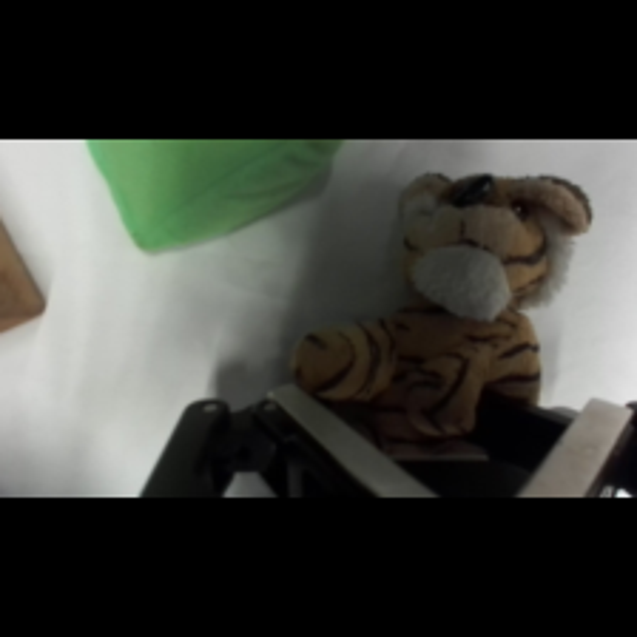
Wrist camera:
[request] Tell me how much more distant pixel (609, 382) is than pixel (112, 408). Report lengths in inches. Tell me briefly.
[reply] Estimated 1.4 in.
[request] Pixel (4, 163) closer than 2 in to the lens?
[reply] No.
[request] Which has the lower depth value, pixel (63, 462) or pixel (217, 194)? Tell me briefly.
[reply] Pixel (217, 194), I think.
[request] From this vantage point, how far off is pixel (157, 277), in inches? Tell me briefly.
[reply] Roughly 5.4 in from the viewpoint.
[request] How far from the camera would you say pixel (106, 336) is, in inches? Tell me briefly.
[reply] Estimated at 5.3 in.
